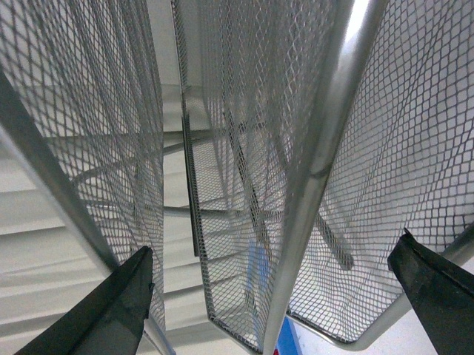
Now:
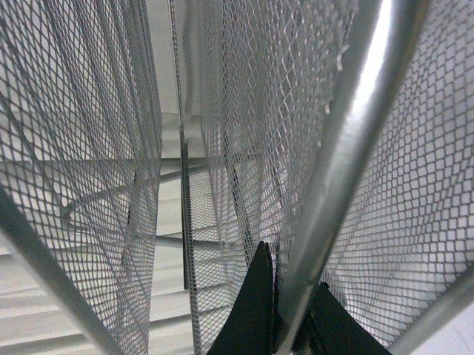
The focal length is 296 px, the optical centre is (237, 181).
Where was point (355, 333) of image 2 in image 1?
on the gripper
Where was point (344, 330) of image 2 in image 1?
on the gripper
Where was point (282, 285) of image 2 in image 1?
on the gripper
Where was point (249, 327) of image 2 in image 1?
on the gripper
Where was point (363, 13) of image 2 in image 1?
out of view
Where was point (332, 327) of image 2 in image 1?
on the gripper
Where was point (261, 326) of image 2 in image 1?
on the gripper
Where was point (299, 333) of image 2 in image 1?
on the gripper
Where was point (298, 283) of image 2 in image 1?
on the gripper
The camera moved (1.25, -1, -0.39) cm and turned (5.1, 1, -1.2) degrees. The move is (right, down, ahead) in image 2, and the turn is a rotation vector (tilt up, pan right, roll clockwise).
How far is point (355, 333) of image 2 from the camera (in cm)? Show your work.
In image 1: it moves with the camera, so can't triangulate
Estimated depth ~ 6.2 cm
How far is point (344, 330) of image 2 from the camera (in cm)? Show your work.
In image 1: it moves with the camera, so can't triangulate
Estimated depth ~ 6.2 cm
